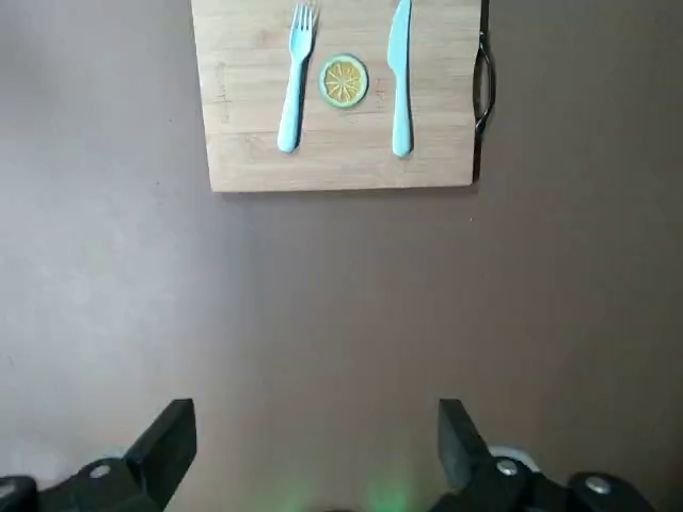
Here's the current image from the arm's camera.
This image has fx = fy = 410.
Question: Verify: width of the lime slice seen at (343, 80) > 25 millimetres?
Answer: yes

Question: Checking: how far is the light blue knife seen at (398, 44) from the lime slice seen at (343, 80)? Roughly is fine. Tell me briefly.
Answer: About 78 millimetres.

